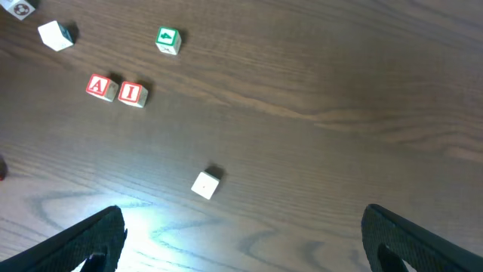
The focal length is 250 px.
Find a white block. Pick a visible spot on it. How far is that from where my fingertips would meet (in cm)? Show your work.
Where the fingertips would meet: at (238, 224), depth ~ 9.5 cm
White block: at (207, 182), depth ~ 36.0 cm
Ahead = object depth - fingertip depth = 36.0 - 9.5 = 26.5 cm
Right of the fingertips ~ -4.7 cm
Down from the fingertips ~ 3.5 cm
Straight-line distance = sqrt(ahead**2 + right**2 + down**2) = sqrt(26.5**2 + (-4.7)**2 + 3.5**2) = 27.1 cm
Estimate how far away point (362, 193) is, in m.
0.393
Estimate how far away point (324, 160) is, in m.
0.398
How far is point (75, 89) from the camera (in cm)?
40.2
